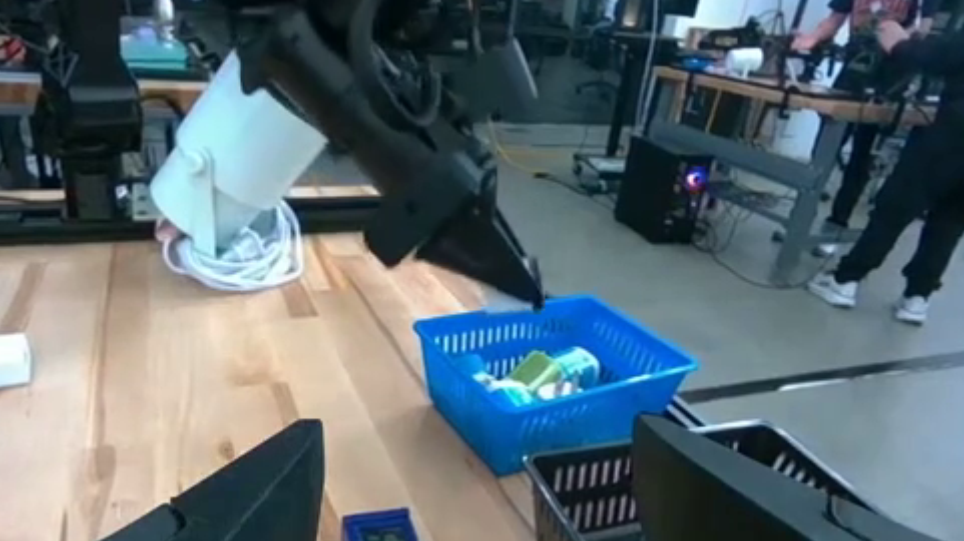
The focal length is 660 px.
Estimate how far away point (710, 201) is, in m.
3.537
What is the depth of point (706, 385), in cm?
220.7
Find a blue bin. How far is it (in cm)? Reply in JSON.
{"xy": [506, 429], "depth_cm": 36.5}
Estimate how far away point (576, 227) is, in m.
3.664
